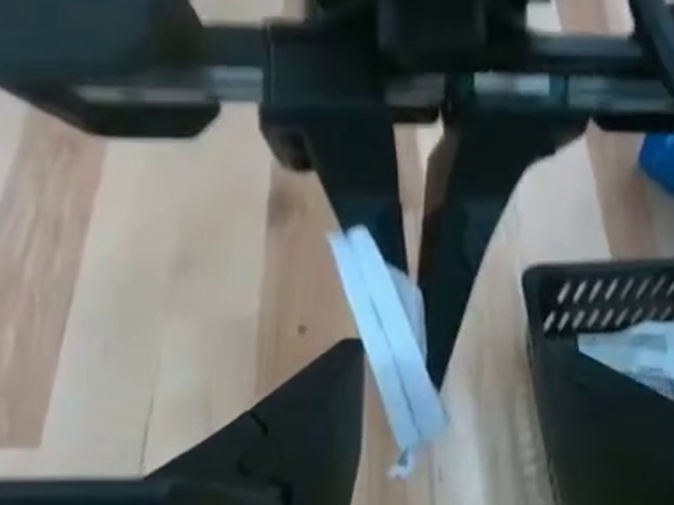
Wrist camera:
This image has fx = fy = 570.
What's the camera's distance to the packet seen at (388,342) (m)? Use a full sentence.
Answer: The packet seen at (388,342) is at a depth of 0.13 metres.
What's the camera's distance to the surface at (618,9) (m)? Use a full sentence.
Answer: The surface at (618,9) is at a depth of 0.36 metres.
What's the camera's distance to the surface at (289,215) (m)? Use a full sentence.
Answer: The surface at (289,215) is at a depth of 0.29 metres.
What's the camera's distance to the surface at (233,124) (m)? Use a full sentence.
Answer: The surface at (233,124) is at a depth of 0.32 metres.
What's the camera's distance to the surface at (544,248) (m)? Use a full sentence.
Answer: The surface at (544,248) is at a depth of 0.28 metres.
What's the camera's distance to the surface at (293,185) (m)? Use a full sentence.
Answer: The surface at (293,185) is at a depth of 0.30 metres.
